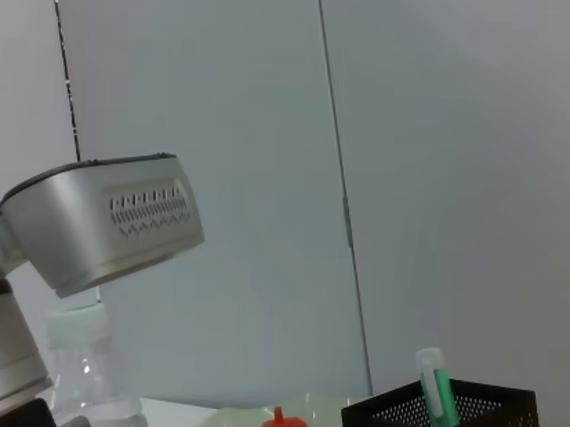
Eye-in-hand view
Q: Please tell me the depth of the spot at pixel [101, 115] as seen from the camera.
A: 0.991 m.
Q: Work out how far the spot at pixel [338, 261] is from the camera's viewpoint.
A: 0.773 m.
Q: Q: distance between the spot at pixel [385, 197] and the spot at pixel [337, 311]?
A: 0.127 m.
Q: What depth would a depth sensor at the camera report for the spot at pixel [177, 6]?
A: 0.882 m.
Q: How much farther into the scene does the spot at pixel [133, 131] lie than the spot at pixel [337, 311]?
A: 0.173 m.
